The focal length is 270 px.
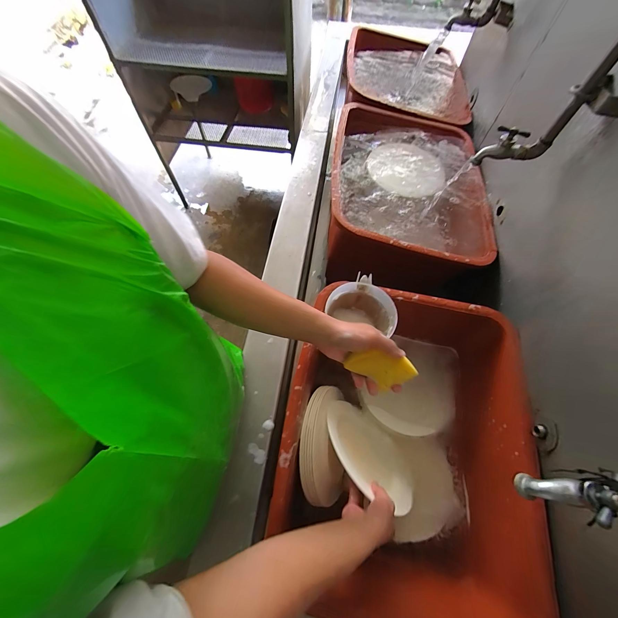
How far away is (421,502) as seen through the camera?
581mm

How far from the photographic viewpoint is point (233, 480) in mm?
519

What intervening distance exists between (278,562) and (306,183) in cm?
90.6

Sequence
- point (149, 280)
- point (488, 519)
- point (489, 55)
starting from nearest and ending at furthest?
point (149, 280)
point (488, 519)
point (489, 55)

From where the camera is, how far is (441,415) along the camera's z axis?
663 mm

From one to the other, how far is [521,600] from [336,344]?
50.7 centimetres

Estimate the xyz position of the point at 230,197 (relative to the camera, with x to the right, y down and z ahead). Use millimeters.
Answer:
(-537, -766, 1863)

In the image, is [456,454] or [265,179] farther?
[265,179]

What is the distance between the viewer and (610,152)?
0.443m

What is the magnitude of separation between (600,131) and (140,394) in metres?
0.751

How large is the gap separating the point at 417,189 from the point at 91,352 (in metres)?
0.822

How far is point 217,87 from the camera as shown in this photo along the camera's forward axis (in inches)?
61.09

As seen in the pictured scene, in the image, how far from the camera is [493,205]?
2.401ft

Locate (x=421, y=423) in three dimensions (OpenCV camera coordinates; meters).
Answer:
(0.269, 0.274, 0.652)

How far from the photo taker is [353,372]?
44.8 centimetres

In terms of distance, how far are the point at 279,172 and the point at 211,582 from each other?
1901 mm

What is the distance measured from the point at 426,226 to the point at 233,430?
651mm

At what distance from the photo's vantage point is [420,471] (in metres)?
0.614

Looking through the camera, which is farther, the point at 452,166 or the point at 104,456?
the point at 452,166

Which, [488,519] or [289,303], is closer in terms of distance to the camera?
[289,303]

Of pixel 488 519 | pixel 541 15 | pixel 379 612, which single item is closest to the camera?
pixel 379 612

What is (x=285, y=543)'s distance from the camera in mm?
343

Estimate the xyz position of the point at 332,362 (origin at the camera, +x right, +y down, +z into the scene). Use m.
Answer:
(0.058, 0.135, 0.681)
